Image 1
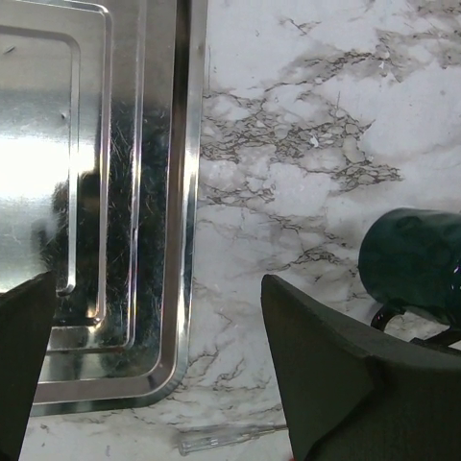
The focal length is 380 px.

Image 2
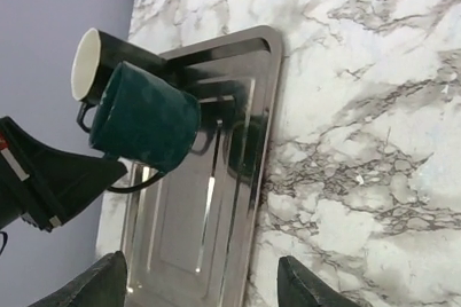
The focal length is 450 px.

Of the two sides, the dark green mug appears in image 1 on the right.
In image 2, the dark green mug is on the left.
